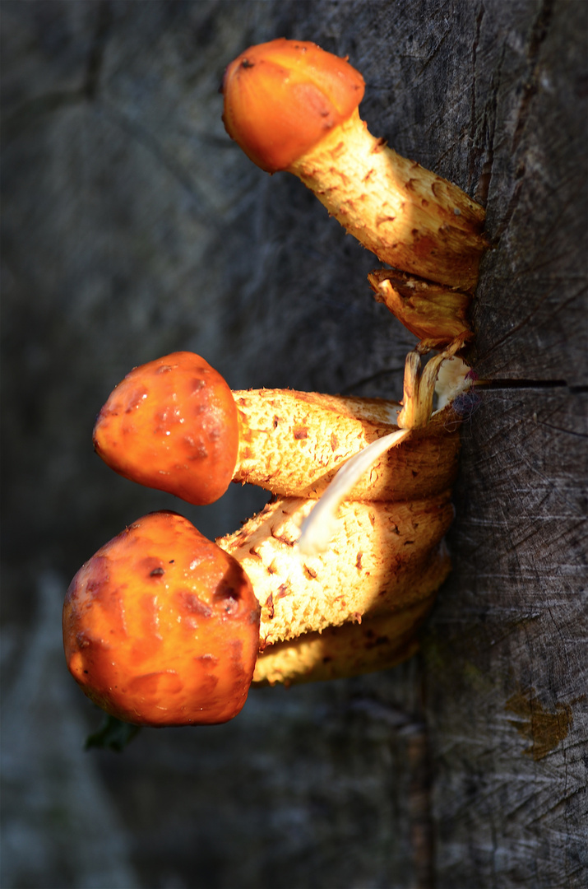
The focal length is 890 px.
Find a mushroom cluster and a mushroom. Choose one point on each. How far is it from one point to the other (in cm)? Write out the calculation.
Mushroom cluster: pixel (287, 444), depth: about 20.4 cm
Mushroom: pixel (247, 607), depth: about 18.5 cm
Offset across the image: about 3.5 cm
Depth offset = 20.4 - 18.5 = 1.9 cm
Straight-line distance = sqrt(offset across the image^2 + depth offset^2) = sqrt(3.5^2 + 1.9^2) = 4.0 cm
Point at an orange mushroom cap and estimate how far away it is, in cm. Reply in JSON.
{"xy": [163, 626], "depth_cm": 17.6}
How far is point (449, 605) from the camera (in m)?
0.248
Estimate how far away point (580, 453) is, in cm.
18.6
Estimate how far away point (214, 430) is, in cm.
18.5
